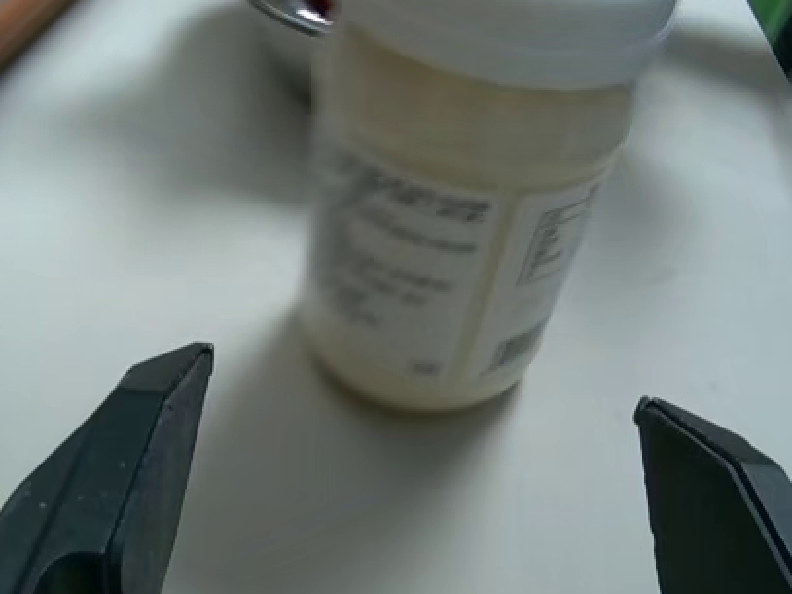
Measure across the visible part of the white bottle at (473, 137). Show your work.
Physical span: about 5.4 cm
Edge pixels: (316, 120), (618, 153)
Span in the image = sqrt((618 - 316)^2 + (153 - 120)^2) = 304 px
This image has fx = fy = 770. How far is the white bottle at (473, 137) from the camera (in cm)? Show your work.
Distance from the camera = focal length * physical span / span in the image = 770 * 5.4 / 304 = 13.7 cm
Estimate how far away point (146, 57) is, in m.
0.262
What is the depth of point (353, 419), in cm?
17.1
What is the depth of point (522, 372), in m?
0.172
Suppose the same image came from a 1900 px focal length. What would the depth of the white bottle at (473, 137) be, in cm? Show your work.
Distance from the camera = focal length * physical span / span in the image = 1900 * 5.4 / 304 = 33.8 cm
